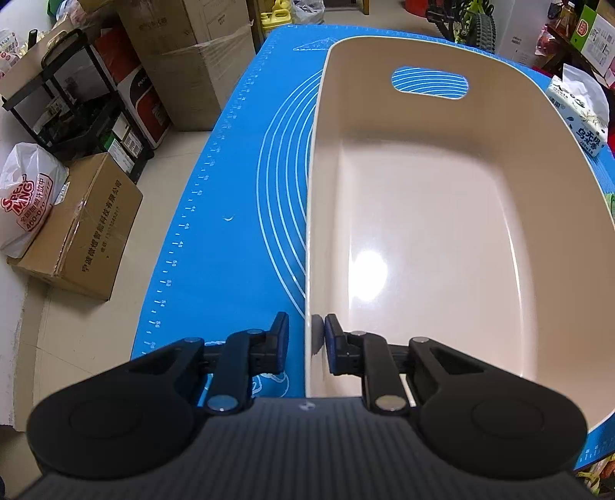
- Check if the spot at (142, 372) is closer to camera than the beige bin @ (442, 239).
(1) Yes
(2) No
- 1
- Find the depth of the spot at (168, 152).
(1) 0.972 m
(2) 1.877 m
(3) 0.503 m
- 1
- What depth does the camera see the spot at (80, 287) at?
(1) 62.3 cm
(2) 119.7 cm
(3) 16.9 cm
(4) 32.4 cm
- 1
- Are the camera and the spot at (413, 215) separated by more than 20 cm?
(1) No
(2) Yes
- 2
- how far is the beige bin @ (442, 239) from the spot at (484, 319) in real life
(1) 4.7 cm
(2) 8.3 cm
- 2
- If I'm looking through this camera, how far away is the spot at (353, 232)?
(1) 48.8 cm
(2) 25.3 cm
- 2
